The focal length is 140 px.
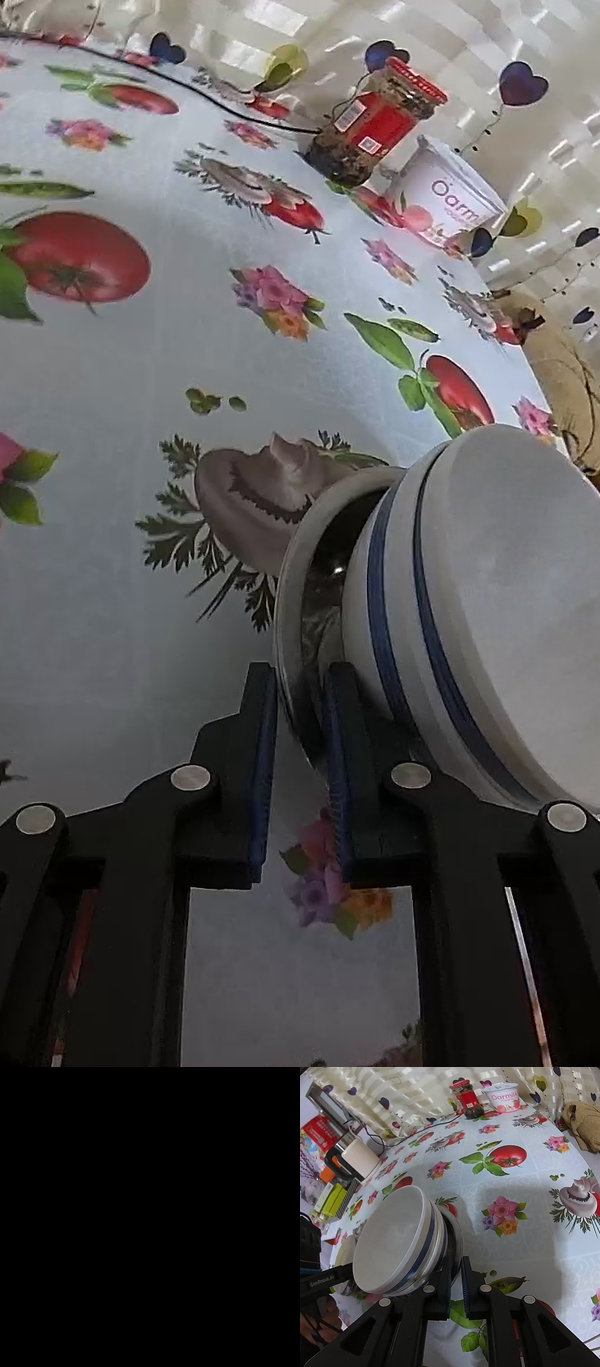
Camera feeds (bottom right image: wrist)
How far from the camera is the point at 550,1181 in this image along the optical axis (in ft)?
0.512

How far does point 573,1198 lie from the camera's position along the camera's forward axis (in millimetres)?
129

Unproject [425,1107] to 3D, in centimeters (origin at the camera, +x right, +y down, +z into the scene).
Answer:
(-10.2, -44.8, 44.7)

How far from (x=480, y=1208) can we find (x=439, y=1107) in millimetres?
522

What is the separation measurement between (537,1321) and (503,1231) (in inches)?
4.78

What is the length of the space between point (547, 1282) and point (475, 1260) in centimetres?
8.6

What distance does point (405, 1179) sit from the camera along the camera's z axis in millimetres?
337

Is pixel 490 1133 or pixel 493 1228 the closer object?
pixel 493 1228

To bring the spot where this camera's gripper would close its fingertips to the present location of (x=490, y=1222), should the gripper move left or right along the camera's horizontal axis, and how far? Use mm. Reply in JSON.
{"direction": "right", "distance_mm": 46}

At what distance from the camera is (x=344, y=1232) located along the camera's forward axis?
407 millimetres

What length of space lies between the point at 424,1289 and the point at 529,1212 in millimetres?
145

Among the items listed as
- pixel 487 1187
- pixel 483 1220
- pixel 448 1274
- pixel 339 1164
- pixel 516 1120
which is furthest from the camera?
pixel 339 1164

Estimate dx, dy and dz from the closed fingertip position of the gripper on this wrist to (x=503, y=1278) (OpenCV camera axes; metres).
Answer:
(0.052, 0.021, 0.005)

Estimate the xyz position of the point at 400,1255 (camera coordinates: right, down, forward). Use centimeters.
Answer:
(-5.7, 4.3, 15.2)

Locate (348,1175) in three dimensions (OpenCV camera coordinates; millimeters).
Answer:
(-407, -172, 446)

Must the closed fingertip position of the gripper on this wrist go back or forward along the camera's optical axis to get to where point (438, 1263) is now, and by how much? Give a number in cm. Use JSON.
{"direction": "back", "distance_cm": 1.9}

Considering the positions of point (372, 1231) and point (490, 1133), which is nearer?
point (372, 1231)

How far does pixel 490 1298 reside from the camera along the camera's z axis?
0.064 metres

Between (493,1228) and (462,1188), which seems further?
(462,1188)

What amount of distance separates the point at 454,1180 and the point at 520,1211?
5.14 inches

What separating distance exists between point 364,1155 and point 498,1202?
0.569 metres

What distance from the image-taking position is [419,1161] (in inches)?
13.90

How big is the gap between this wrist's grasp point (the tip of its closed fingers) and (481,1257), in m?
0.043

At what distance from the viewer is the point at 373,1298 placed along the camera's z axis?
200 mm

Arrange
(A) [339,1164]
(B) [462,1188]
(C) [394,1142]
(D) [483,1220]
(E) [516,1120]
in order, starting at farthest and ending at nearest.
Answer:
1. (C) [394,1142]
2. (A) [339,1164]
3. (E) [516,1120]
4. (B) [462,1188]
5. (D) [483,1220]

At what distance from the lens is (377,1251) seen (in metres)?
0.148

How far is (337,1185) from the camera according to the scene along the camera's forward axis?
51.7 cm
